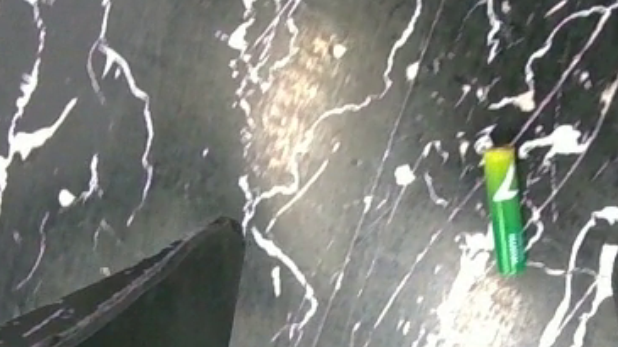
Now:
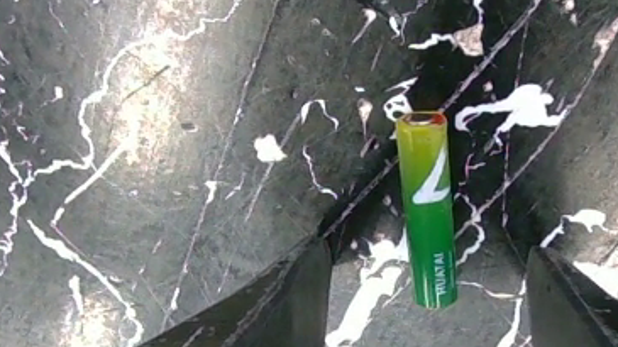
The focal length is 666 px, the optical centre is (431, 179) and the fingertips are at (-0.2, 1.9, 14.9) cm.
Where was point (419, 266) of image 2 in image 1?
[499, 245]
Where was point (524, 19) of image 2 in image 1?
[558, 86]
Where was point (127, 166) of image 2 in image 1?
[317, 189]
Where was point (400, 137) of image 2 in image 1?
[485, 161]
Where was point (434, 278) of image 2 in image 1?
[509, 252]
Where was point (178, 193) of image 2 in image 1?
[347, 206]
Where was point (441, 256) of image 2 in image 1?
[513, 236]
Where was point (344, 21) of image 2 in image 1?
[451, 93]
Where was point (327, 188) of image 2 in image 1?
[440, 199]
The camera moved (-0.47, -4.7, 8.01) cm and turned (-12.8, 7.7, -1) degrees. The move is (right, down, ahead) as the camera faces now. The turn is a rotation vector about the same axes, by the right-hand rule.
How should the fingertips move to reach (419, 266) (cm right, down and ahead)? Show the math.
Match in image 1: (499, 245)
Lens distortion: small
With the camera's turn undone = (499, 245) rotated by (12.8, -7.7, 1) degrees = (409, 96)
Disparity in y = 96 - 266 = -170 px
Pixels from centre = 96 - 179 = -83 px
Depth = (focal length * move down - pixels from centre * move ahead) / disparity = (666 * (-4.7) - (-83) * 8.01) / (-170) = (-3130.2 - (-664.83)) / (-170) = -2465.37 / (-170) = 14.5 cm
Right of the camera = (x - centre x) * depth / focal length = (419 - 431) * 14.5 / 666 = -0.3 cm
Down from the camera = (y - centre y) * depth / focal length = (266 - 179) * 14.5 / 666 = 1.9 cm
Offset = (right, down, depth) - fingertips = (-0.3, 1.9, 14.5) - (-0.2, 1.9, 14.9) = (-0.1, 0.0, -0.4) cm
Would closing now pinch that exact spot? yes
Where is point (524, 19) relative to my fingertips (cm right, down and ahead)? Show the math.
Match in image 1: (558, 86)
Lens distortion: small
With the camera's turn undone = (558, 86) rotated by (12.8, -7.7, 1) degrees = (474, -69)
Disparity in y = -69 - 19 = -88 px
Pixels from centre = -69 - 179 = -248 px
Depth = (focal length * move down - pixels from centre * move ahead) / disparity = (666 * (-4.7) - (-248) * 8.01) / (-88) = (-3130.2 - (-1986.48)) / (-88) = -1143.72 / (-88) = 13.0 cm
Right of the camera = (x - centre x) * depth / focal length = (524 - 431) * 13.0 / 666 = 1.8 cm
Down from the camera = (y - centre y) * depth / focal length = (19 - 179) * 13.0 / 666 = -3.1 cm
Offset = (right, down, depth) - fingertips = (1.8, -3.1, 13.0) - (-0.2, 1.9, 14.9) = (2.0, -5.0, -1.9) cm
Would closing now pinch that exact spot? no
